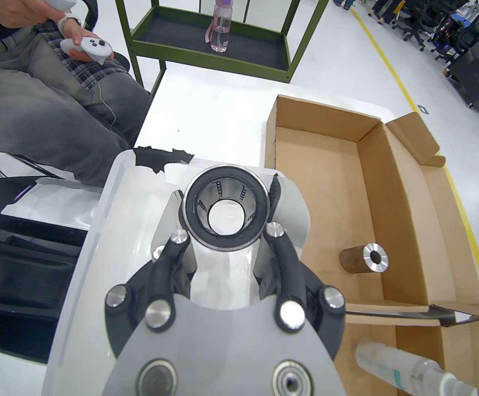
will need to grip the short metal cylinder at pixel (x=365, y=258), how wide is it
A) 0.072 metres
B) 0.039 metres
B
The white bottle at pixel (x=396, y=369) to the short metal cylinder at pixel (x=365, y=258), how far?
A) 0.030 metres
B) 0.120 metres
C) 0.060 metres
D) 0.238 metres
B
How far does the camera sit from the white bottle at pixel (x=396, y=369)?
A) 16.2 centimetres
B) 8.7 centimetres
A
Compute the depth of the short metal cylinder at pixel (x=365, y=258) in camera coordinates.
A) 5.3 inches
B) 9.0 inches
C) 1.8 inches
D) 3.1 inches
B
